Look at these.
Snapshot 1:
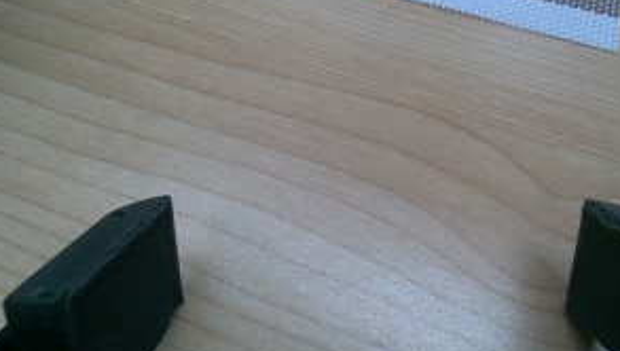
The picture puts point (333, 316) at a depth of 9.9 centimetres.
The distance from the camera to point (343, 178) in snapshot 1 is 11.5 centimetres.
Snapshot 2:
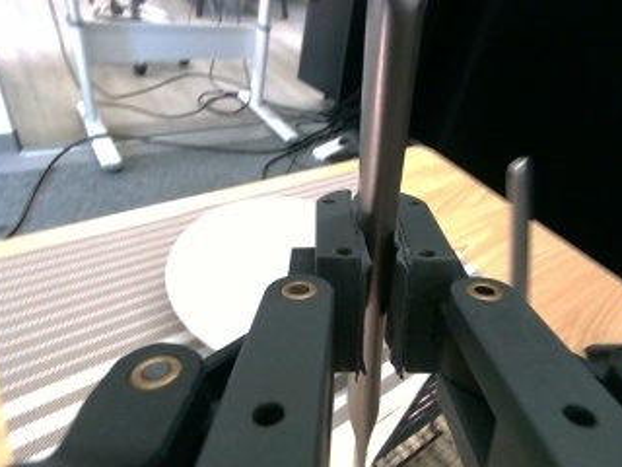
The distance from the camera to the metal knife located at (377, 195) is 8.8 centimetres.
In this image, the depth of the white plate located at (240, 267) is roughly 41.7 centimetres.
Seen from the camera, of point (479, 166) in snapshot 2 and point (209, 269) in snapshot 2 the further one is point (479, 166) in snapshot 2.
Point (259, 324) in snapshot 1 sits 9.9 centimetres from the camera.
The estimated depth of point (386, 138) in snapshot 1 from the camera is 12.0 centimetres.
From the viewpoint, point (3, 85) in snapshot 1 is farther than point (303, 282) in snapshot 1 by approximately 3.2 centimetres.
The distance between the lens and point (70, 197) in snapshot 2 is 139.5 centimetres.
